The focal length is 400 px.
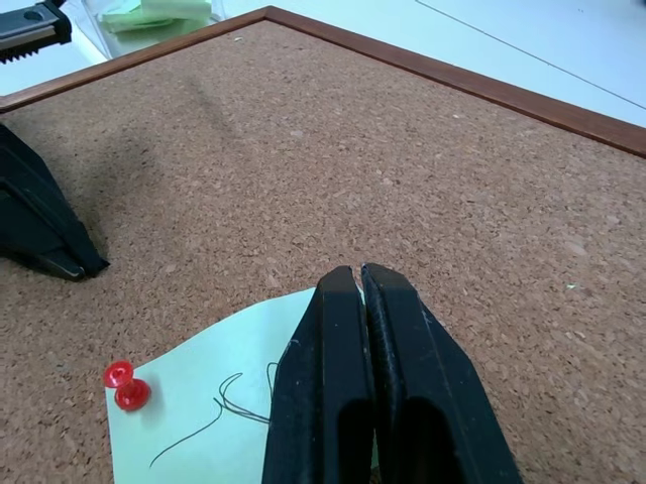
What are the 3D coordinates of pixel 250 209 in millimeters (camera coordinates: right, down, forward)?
(-26, -12, 150)

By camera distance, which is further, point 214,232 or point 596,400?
point 214,232

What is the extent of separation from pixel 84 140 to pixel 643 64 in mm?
309

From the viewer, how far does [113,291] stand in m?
0.13

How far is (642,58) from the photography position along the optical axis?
0.23m

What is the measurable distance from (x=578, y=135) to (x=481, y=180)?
5.4cm

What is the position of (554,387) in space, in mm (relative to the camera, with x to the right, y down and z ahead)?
(58, 36, 96)

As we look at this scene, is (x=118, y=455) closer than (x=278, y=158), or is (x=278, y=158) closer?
(x=118, y=455)

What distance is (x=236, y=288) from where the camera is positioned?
12.5 centimetres

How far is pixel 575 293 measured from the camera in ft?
0.37

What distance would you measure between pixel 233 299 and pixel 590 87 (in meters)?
0.22

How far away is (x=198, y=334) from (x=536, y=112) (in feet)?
0.56

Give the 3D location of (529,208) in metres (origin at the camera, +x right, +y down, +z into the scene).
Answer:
(0.074, -0.011, 0.138)

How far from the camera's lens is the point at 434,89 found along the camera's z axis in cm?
20.1

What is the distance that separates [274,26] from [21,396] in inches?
10.59

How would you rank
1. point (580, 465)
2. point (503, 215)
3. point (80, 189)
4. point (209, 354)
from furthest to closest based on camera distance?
point (80, 189), point (503, 215), point (209, 354), point (580, 465)

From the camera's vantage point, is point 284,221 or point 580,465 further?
point 284,221

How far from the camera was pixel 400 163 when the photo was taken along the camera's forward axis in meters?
0.16

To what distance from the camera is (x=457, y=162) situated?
0.521 ft

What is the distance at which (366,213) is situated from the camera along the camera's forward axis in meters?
0.14

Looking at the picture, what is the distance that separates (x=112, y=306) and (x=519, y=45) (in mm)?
276

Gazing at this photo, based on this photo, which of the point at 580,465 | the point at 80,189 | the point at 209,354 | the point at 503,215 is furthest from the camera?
the point at 80,189

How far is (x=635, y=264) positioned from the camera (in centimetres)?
11.8
